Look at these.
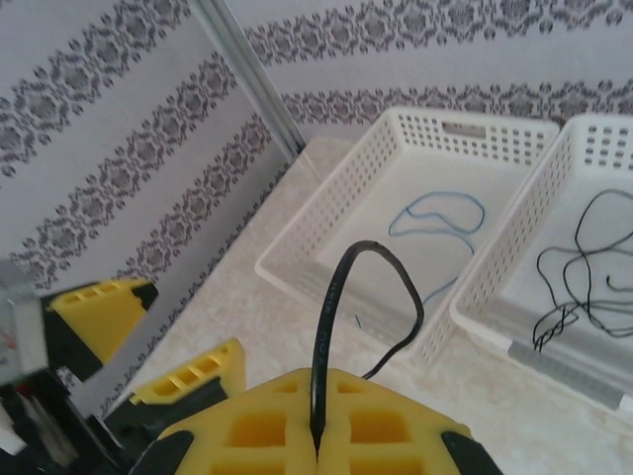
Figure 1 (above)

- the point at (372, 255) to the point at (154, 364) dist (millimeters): 382
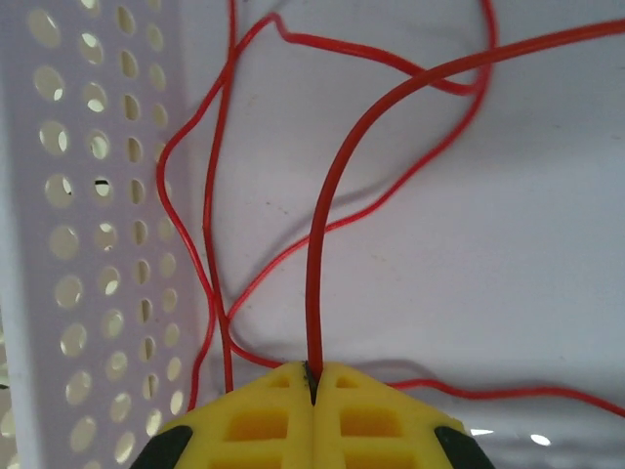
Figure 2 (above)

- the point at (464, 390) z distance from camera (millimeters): 152
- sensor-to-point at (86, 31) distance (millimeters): 118
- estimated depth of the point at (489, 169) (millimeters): 141
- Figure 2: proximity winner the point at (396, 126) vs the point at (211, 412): point at (211, 412)
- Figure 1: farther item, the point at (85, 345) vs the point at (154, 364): point at (154, 364)
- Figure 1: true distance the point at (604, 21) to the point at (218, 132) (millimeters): 572
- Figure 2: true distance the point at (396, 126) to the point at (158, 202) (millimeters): 97
